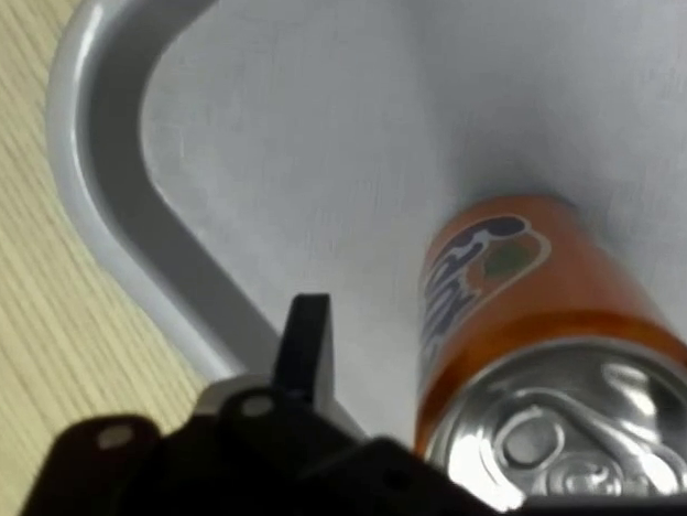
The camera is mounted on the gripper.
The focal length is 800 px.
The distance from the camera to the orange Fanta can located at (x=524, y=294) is 14.8 cm.
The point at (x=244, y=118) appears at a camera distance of 22.9 cm.
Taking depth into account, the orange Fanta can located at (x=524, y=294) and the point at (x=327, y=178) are 9.6 cm apart.
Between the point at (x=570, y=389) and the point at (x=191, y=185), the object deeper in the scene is the point at (x=191, y=185).
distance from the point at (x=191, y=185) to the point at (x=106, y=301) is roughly 4.7 cm
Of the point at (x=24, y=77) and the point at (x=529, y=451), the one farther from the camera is the point at (x=24, y=77).
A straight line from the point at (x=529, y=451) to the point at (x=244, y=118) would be 13.2 cm long.
